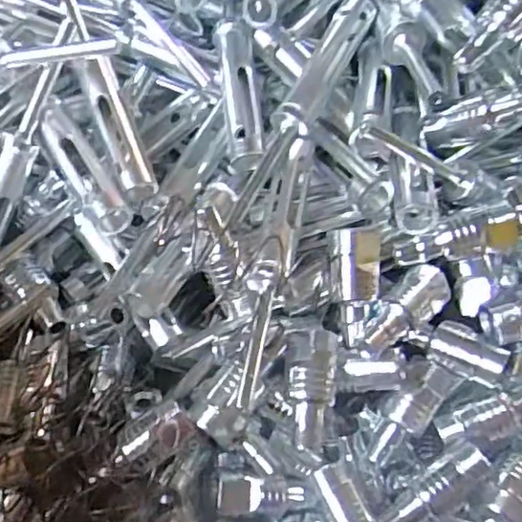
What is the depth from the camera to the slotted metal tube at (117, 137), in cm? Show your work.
Opposite edges: (90, 59), (144, 199)
Actual span parallel to the image plane: about 7.0 cm
Span in the image = sqrt((144 - 90)^2 + (199 - 59)^2) = 150 px
Focal length: about 620 px
Distance = focal length * actual span / span in the image = 620 * 7.0 / 150 = 28.9 cm
